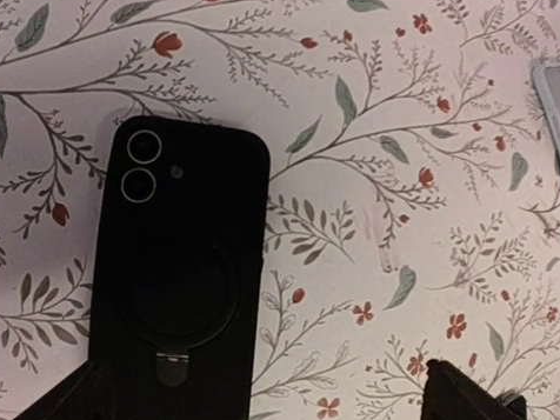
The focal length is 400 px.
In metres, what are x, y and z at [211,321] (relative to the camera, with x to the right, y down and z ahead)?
(-0.030, 0.050, 0.173)

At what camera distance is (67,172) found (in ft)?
0.563

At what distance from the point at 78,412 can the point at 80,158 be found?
0.431 ft

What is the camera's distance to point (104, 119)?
179 mm

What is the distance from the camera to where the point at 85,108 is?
177 mm

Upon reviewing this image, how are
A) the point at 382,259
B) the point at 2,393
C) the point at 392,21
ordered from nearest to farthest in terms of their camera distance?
the point at 2,393 → the point at 382,259 → the point at 392,21

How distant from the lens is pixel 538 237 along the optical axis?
25.6 centimetres

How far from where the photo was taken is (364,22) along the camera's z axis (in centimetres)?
23.0

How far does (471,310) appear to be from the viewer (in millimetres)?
229

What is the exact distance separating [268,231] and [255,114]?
60 mm

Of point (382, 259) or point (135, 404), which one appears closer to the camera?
point (135, 404)

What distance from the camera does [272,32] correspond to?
21.0cm

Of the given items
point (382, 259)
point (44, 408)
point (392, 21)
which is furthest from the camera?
point (392, 21)

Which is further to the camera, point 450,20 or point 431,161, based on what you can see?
point 450,20

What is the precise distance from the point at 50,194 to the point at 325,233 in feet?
0.453

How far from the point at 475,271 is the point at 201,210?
173mm

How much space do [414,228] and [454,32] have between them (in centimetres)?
15.1

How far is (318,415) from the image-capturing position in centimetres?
19.4

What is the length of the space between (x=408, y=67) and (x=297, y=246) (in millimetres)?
135

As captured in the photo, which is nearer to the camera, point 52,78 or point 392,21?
point 52,78

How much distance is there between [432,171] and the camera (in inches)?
9.09

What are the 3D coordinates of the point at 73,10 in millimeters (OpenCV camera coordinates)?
(-112, -107, 178)

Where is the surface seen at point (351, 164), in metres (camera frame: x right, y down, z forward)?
(0.039, -0.025, 0.215)
